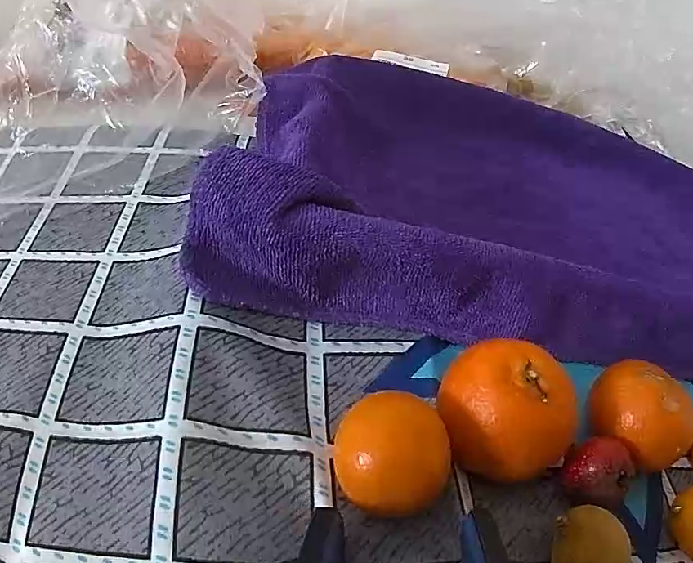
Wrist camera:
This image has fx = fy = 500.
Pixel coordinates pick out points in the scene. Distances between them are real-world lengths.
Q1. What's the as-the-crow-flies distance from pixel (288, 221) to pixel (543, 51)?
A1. 36.0 cm

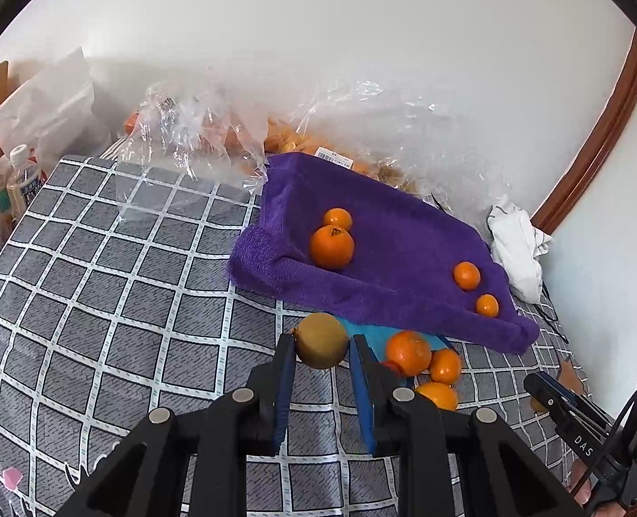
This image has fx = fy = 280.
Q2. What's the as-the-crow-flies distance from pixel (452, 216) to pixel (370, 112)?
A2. 22.7 cm

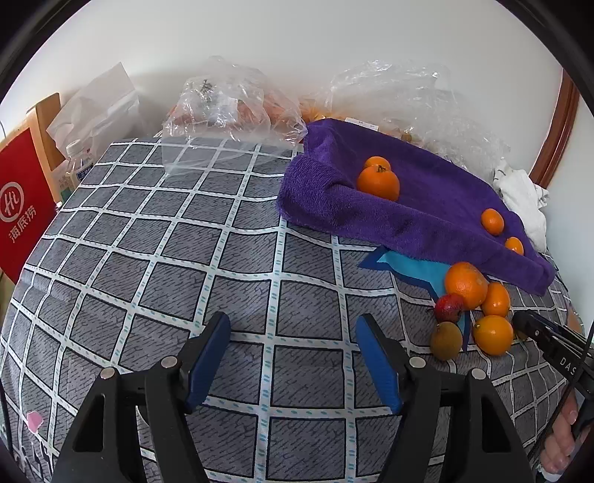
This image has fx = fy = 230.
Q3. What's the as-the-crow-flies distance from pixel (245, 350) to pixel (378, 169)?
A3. 18.0 cm

